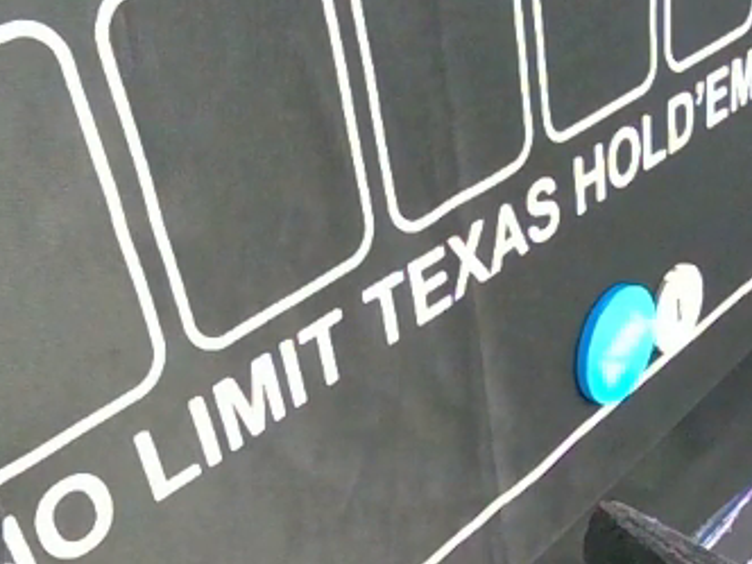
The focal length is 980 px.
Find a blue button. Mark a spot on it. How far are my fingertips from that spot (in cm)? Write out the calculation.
Where the fingertips would meet: pixel (287, 518), depth ≈ 14.9 cm
Blue button: pixel (619, 334), depth ≈ 39.7 cm
Forward = object depth - fingertip depth = 39.7 - 14.9 = 24.8 cm
Right of the fingertips ≈ 13.0 cm
Down from the fingertips ≈ -4.5 cm
Straight-line distance = sqrt(forward^2 + right^2 + down^2) = sqrt(24.8^2 + 13.0^2 + (-4.5)^2) = 28.4 cm
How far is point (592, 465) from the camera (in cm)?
42.2
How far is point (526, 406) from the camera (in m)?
0.37
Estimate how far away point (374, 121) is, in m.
0.28
